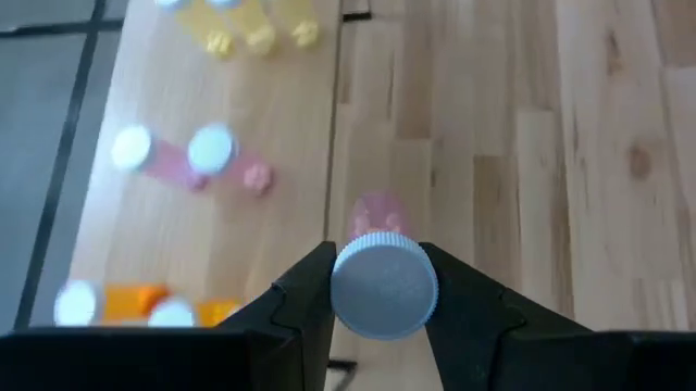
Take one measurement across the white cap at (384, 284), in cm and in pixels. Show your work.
Physical size ≈ 2.7 cm
Opposite edges: (384, 231), (384, 339)
Size in the image = 339 - 231 = 108 px
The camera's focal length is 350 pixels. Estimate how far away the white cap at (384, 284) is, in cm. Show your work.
Depth = focal length · physical size / size in the image = 350 · 2.7 / 108 = 8.8 cm
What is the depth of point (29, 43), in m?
1.75
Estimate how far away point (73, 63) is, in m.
1.67
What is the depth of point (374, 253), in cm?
8.3
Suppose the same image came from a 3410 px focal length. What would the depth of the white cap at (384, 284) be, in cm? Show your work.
Depth = focal length · physical size / size in the image = 3410 · 2.7 / 108 = 85.2 cm
